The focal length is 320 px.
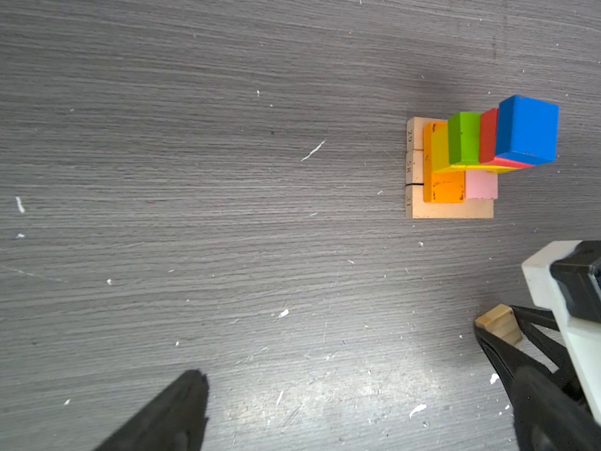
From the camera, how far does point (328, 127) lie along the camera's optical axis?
246 millimetres

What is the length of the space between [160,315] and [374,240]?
160 mm

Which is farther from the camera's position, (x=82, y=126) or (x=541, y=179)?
(x=541, y=179)

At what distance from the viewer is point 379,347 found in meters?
0.252

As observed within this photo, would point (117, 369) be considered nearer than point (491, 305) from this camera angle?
Yes

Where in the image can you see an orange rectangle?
[447,188]

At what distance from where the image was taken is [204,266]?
0.790 ft

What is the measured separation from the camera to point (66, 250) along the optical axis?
0.234m

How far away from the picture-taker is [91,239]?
235 millimetres

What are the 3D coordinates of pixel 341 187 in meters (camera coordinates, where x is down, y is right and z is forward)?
(-0.029, 0.034, 0.248)

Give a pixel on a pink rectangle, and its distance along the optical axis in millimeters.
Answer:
(482, 186), 227 millimeters

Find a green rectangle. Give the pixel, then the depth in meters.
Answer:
(464, 136), 0.180 meters

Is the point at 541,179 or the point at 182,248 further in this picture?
the point at 541,179

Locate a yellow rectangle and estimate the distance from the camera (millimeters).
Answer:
(439, 148), 209 millimeters

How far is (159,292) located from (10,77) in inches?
6.10

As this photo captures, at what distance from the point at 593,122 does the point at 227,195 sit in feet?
1.156

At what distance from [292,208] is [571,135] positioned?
0.914 ft

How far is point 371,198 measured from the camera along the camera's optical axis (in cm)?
25.0

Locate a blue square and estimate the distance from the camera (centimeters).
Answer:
(527, 131), 15.1 centimeters

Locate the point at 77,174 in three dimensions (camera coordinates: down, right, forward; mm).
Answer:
(-32, -142, 234)

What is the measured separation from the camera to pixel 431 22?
252mm

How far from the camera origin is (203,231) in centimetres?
24.0
